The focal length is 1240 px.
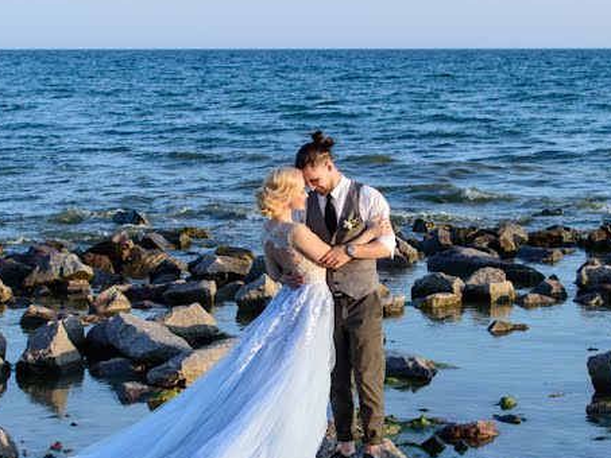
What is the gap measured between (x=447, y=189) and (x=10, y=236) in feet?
34.0

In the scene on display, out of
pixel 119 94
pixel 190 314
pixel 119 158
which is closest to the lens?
pixel 190 314

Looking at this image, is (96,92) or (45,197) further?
(96,92)

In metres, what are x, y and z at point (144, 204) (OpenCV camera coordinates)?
(-3.54, -0.55, 27.51)

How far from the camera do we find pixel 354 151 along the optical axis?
3664cm

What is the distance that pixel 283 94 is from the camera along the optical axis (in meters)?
64.5

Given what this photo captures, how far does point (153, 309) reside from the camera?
16.4 meters

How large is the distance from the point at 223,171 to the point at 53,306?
16.5 meters

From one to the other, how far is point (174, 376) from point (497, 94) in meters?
51.3

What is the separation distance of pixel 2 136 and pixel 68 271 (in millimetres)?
25422

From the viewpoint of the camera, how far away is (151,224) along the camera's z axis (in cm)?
2466

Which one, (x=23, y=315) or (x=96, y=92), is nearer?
(x=23, y=315)

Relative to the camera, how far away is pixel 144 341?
12.9 m

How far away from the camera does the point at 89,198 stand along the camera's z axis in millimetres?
28106

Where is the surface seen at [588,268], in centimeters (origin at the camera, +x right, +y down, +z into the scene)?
(397, 56, 1724)

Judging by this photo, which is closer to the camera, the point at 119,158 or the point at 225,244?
the point at 225,244

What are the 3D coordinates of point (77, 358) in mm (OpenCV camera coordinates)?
(-2362, 1350, 12955)

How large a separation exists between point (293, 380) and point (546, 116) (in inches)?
1591

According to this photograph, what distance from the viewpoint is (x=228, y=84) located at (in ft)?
251

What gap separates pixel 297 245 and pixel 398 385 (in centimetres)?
410

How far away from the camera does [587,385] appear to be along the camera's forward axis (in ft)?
39.2

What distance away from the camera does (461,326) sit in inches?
584

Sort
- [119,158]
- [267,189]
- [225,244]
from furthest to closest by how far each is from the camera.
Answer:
[119,158], [225,244], [267,189]
